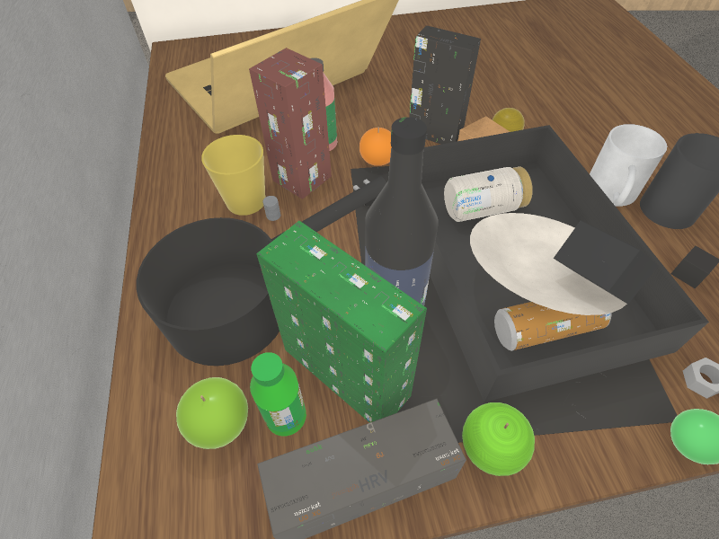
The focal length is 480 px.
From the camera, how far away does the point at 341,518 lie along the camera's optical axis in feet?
1.544

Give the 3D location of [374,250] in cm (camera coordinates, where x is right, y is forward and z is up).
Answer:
(1.5, 49.5, 2.0)

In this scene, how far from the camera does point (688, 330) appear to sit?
0.548 m

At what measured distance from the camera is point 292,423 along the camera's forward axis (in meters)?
0.526

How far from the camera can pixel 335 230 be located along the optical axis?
2.422ft

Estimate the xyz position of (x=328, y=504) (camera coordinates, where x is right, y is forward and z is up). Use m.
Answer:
(-0.029, 0.438, -0.216)

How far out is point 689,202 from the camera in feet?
2.251

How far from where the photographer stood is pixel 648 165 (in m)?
0.695

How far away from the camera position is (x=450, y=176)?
79.5 cm

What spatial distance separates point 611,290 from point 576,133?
1.507ft

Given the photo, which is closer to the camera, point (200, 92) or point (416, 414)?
point (416, 414)

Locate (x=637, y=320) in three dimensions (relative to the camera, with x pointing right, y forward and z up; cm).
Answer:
(36.8, 62.9, -6.7)

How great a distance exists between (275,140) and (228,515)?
0.503 m

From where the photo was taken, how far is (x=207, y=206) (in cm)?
77.4

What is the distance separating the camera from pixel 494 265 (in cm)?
59.2

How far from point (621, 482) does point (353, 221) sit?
48.4 centimetres

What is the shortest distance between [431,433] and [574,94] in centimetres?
78.0

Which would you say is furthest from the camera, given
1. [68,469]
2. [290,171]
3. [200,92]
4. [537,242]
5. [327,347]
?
[200,92]

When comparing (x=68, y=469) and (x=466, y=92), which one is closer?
(x=68, y=469)

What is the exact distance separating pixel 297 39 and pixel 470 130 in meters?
0.320

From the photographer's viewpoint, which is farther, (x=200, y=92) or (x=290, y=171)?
(x=200, y=92)

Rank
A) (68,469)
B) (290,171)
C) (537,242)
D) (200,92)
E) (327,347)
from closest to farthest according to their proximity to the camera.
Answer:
1. (327,347)
2. (68,469)
3. (537,242)
4. (290,171)
5. (200,92)

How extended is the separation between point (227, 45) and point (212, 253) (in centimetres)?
64.3
